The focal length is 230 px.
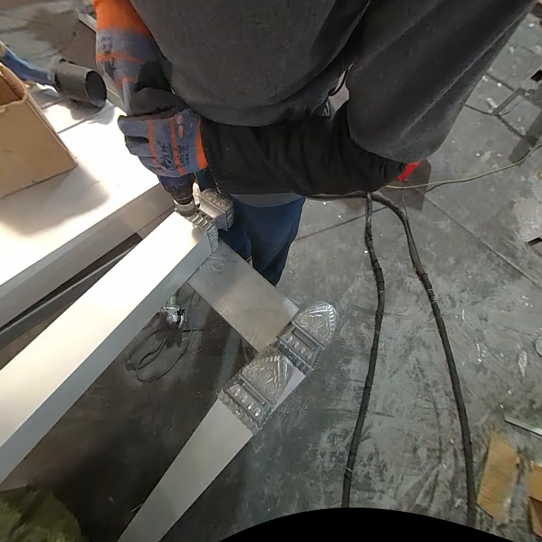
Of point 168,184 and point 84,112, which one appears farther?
point 84,112

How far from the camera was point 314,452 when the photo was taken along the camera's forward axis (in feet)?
3.328

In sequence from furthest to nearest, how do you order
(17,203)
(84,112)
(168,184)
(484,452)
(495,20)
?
1. (484,452)
2. (84,112)
3. (17,203)
4. (168,184)
5. (495,20)

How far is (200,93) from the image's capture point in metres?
0.310

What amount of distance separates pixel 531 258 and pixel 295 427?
1703 millimetres

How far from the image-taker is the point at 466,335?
123.1 centimetres

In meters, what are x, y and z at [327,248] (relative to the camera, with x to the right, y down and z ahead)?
(0.345, -0.136, 1.411)

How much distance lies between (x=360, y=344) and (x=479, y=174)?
1667 millimetres

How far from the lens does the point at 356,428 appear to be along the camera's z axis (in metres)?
1.052

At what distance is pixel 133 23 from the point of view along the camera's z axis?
29.3cm

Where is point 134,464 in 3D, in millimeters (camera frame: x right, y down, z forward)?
(-578, 822, 973)

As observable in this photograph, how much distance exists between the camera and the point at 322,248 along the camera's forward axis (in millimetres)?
1414

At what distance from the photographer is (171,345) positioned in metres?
1.128

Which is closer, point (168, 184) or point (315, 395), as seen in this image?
point (168, 184)

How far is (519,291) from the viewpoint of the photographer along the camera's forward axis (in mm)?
1306

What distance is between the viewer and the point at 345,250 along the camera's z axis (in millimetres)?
1428

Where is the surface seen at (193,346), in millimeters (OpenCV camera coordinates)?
(-384, 376, 1142)

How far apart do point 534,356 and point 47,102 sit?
225.2 cm

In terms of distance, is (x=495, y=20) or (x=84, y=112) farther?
(x=84, y=112)

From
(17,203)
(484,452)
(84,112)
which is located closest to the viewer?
(17,203)

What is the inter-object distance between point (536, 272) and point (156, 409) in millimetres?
2192

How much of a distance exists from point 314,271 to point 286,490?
3.296 ft

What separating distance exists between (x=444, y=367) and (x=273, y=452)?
3.086 ft
